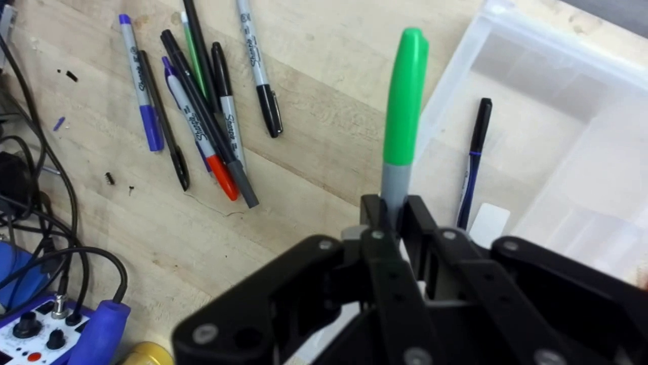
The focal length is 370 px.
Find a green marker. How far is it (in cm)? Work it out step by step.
Pixel: (410, 65)
Endpoints: (386, 125), (417, 130)
Apparent size = √((417 − 386)² + (130 − 125)²) = 31 px
True size ≈ 1.2 cm
Depth = focal length × true size ÷ apparent size = 370 × 1.2 ÷ 31 = 14.3 cm
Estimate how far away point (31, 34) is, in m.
0.408
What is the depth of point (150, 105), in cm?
39.0
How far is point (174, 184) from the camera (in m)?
0.412
